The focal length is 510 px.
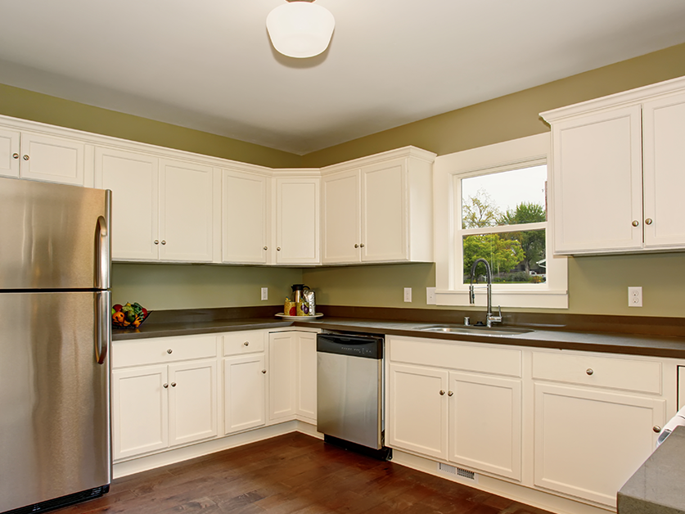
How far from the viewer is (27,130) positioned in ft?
9.29

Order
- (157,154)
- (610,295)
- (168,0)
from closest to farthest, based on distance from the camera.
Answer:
(168,0) → (610,295) → (157,154)

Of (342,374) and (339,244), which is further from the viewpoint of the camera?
(339,244)

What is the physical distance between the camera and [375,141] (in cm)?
414

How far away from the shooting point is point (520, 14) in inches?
93.9

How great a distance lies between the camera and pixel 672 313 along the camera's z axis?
104 inches

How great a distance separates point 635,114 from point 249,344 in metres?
2.63

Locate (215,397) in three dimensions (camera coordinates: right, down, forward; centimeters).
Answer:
(-84, 92, 330)

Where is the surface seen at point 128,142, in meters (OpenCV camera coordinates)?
(-1.39, -0.75, 3.23)

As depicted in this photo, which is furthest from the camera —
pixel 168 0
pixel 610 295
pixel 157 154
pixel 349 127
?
pixel 349 127

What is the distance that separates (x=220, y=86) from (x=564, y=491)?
2933 millimetres

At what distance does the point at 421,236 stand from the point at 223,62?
68.5 inches

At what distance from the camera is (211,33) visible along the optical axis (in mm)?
2523

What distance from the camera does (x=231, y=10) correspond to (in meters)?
2.32

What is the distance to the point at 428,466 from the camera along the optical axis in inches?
118

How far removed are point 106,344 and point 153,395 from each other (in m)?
0.55

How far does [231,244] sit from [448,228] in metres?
1.60

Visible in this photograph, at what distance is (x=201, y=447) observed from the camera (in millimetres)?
3279

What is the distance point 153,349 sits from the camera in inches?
119

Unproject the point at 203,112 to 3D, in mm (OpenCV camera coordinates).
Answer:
(-1008, -1044, 3616)

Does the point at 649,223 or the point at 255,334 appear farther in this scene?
the point at 255,334

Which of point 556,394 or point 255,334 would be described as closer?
point 556,394

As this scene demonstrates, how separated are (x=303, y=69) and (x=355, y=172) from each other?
3.44ft
